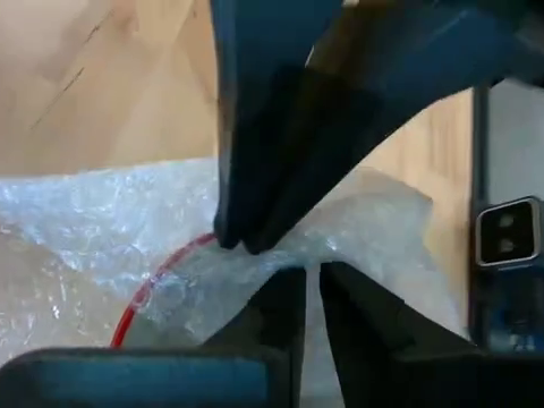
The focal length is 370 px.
Operator: Compute the depth of point (177, 78) in camera coordinates. Use centimetres.
Robot: The camera is separated from point (177, 78) by 23.5 centimeters.
Operator: Compute the depth of point (490, 173) in camera coordinates. Use centimetres.
Robot: The camera is separated from point (490, 173) by 30.4 centimeters.
Operator: Compute the depth of point (36, 113) in camera coordinates. Use centimetres.
Robot: The camera is separated from point (36, 113) by 19.9 centimeters.
Operator: Compute the depth of point (50, 278) in camera coordinates. Use centimetres.
Robot: The camera is separated from point (50, 278) by 17.9 centimeters.
Operator: Compute the depth of point (1, 277) in camera coordinates. Use centimetres.
Robot: The camera is separated from point (1, 277) by 17.2 centimeters.
Operator: Compute the depth of point (164, 19) in camera coordinates. Use centimetres.
Robot: The camera is separated from point (164, 19) by 24.6 centimeters.
Operator: What is the direct line distance between point (36, 113) and point (490, 173) in centimetres?
Robot: The straight-line distance between point (36, 113) and point (490, 173) is 32.9 centimeters.
Operator: At what distance from the camera does point (504, 326) appear in centimetres?
Robot: Seen from the camera, point (504, 326) lies at a depth of 24.2 centimeters.
